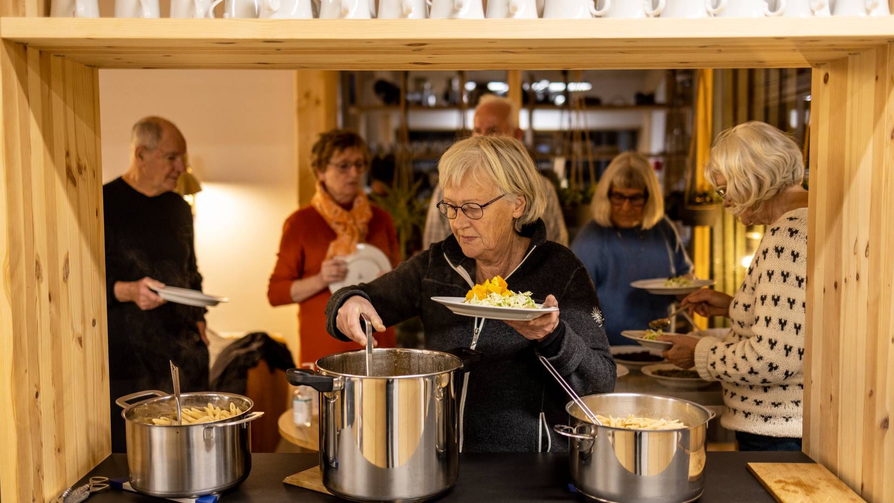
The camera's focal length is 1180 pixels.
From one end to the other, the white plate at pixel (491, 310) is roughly 0.25 metres.
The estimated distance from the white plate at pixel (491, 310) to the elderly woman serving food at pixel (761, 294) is 0.90 metres.
